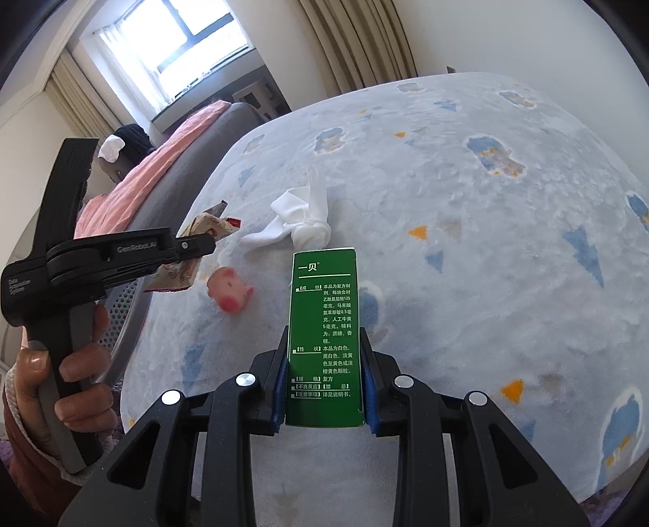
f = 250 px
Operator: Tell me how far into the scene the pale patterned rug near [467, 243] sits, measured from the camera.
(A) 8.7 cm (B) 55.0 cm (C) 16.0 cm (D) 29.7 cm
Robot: (C) 16.0 cm
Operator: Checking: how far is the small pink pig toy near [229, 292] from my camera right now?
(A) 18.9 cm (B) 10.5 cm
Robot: (A) 18.9 cm
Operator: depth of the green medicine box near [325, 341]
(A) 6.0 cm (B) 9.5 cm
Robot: (B) 9.5 cm
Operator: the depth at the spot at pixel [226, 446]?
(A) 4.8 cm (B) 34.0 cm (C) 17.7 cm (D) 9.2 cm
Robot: (A) 4.8 cm
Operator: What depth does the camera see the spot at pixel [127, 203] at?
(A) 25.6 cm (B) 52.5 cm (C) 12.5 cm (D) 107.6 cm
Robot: (B) 52.5 cm
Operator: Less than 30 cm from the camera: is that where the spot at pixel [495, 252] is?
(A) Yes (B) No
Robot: (A) Yes
